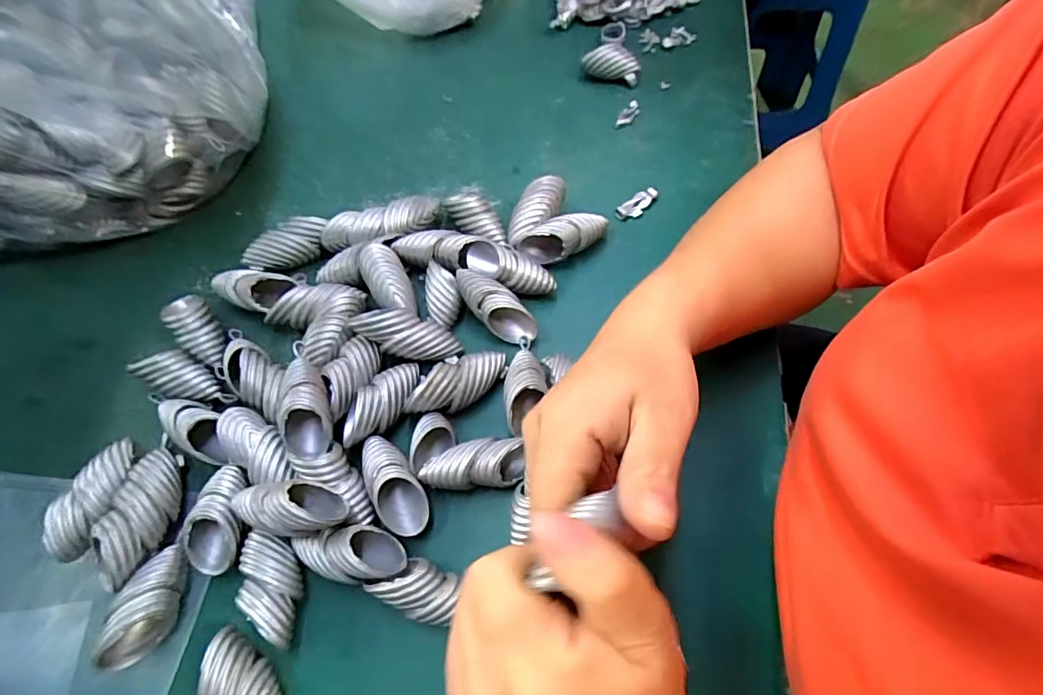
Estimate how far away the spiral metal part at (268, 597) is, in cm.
25.3
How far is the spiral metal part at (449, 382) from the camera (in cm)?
29.5
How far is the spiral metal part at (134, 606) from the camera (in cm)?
25.0
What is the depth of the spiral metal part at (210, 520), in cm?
26.3
